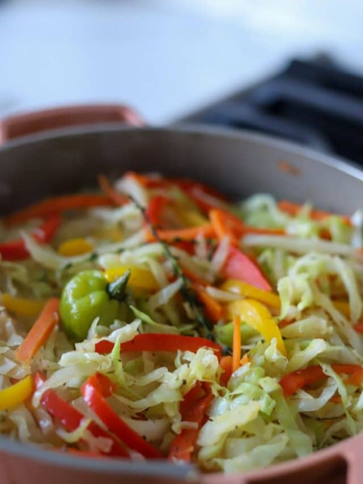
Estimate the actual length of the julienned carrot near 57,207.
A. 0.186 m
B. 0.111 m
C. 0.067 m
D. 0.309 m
C

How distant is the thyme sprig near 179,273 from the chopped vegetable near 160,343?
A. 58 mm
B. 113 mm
A

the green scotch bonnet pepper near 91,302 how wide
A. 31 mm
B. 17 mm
A

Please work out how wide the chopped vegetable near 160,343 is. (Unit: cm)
0.8 cm

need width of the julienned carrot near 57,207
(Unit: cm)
0.9 cm

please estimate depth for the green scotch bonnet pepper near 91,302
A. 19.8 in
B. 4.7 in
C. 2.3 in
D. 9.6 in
A

